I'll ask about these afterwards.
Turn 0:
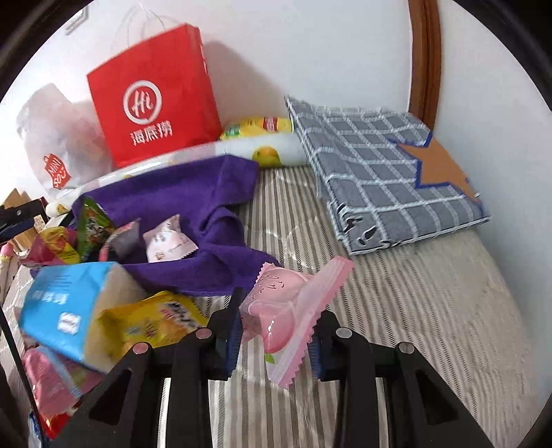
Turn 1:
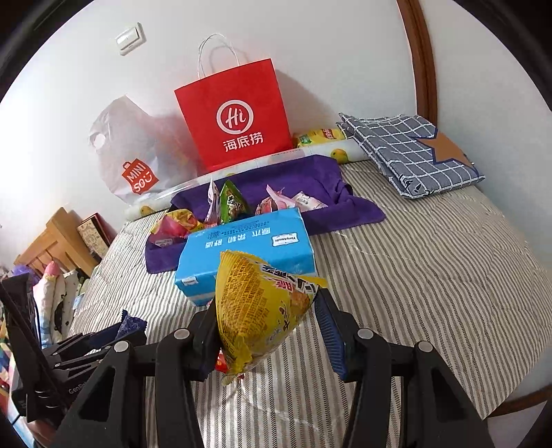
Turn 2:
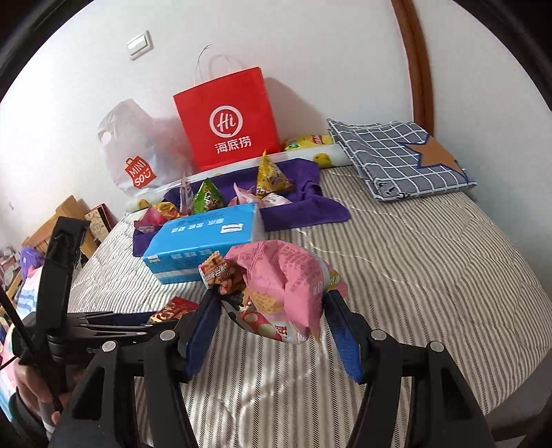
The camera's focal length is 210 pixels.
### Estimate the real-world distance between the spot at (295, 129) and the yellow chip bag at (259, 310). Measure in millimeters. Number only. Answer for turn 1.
583

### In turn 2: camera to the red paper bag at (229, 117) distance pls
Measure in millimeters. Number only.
450

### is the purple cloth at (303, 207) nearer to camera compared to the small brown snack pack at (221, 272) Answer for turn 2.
No.

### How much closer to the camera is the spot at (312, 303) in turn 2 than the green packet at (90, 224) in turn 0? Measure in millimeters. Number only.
102

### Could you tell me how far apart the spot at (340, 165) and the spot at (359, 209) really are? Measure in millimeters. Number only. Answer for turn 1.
215

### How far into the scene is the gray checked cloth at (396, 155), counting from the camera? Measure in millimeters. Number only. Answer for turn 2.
380

